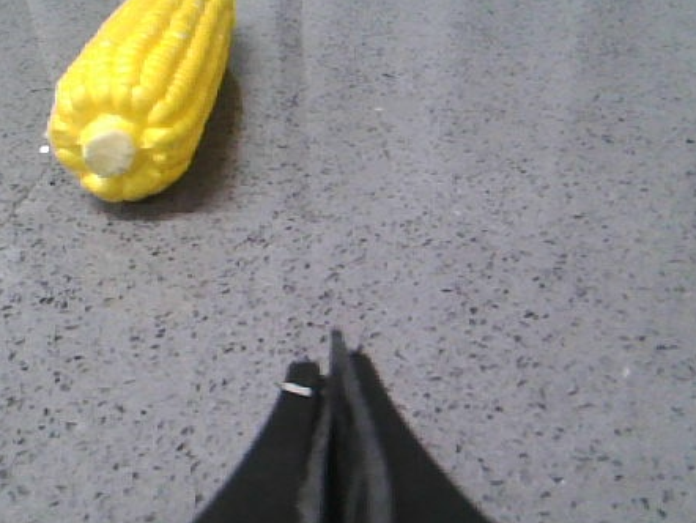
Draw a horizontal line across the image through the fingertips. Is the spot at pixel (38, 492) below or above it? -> below
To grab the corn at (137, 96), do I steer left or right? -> left
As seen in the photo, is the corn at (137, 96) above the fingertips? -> yes
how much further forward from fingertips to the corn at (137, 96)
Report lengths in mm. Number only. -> 133
